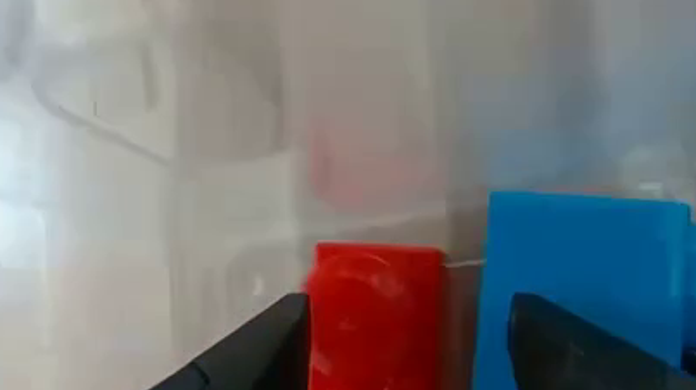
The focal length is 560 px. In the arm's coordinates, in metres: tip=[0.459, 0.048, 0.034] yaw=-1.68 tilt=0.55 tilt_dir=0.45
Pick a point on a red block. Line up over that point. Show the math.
Red block: at (366, 383)
Where the gripper would land: (437, 316)
Offset right in the picture ≈ -0.015 m
Offset up in the picture ≈ -0.015 m
Picture right, in the arm's axes = (cos(yaw), sin(yaw)) = (cos(-1.68), sin(-1.68)) = (-0.109, -0.994)
Picture up, in the arm's axes = (-sin(yaw), cos(yaw)) = (0.994, -0.109)
Move = offset right * picture right + offset up * picture up = -0.015 * (-0.109, -0.994) + (-0.015) * (0.994, -0.109) = (-0.013, 0.017) m
Target = tip + move = (0.459, 0.048) + (-0.013, 0.017) = (0.446, 0.065) m
Length of the move = sqrt((-0.013)^2 + 0.017^2) = 0.021 m
Lined up already (within 0.02 m)? 0.021 >= 0.02, so no
